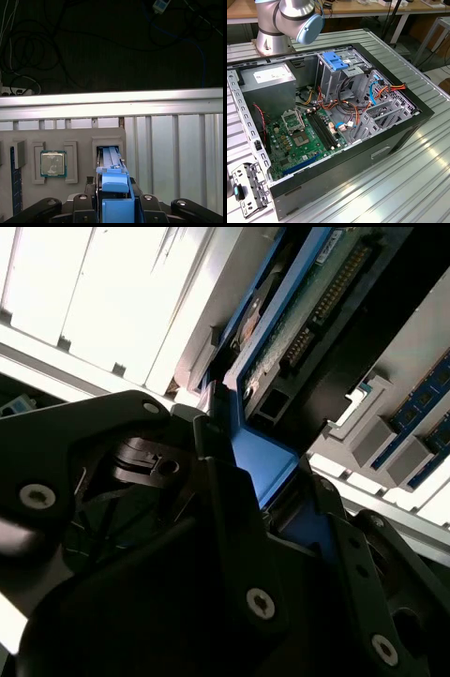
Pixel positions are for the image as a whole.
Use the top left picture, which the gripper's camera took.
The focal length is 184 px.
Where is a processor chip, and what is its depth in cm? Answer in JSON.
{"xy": [53, 163], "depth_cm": 25.6}
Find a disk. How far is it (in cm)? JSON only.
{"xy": [111, 179], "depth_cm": 12.3}
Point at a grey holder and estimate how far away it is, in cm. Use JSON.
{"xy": [76, 139], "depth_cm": 26.7}
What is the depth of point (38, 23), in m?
1.109
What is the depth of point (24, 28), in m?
1.114
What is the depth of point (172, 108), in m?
0.273
